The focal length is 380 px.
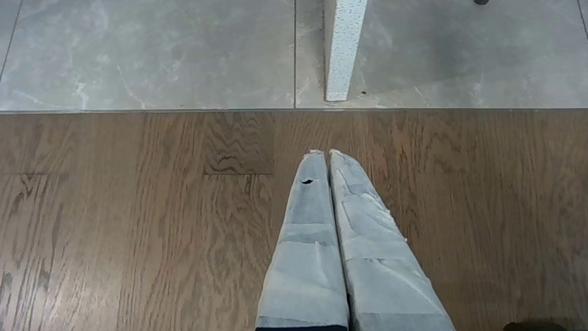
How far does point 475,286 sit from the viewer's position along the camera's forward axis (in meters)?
0.64

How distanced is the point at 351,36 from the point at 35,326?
0.70 meters

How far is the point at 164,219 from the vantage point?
2.241ft

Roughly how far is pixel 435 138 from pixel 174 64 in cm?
55.2

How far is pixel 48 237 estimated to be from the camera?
26.56 inches

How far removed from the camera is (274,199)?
69.4 cm

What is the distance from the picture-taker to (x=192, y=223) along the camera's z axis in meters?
0.68

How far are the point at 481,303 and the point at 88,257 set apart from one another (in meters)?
0.69

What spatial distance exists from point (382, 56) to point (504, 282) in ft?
1.60

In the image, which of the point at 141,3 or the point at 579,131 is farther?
the point at 141,3

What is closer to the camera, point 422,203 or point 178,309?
point 178,309

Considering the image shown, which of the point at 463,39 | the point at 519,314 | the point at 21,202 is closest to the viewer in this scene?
the point at 519,314

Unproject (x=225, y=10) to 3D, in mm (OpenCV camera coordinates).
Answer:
(-152, -340, 846)

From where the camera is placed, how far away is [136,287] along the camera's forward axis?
642mm

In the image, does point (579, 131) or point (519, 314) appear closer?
point (519, 314)

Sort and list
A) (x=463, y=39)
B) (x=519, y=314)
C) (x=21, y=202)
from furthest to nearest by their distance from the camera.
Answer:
(x=463, y=39) → (x=21, y=202) → (x=519, y=314)

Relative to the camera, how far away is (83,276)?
2.134ft

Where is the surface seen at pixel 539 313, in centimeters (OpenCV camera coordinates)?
(41.5, 25.0, 62.3)

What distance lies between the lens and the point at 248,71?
79.1 cm

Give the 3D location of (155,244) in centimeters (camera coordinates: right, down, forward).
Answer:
(-24.7, 14.2, 66.7)

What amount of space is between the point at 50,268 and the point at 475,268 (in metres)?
0.75

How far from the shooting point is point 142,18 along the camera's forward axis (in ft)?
2.76

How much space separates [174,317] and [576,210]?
2.426ft
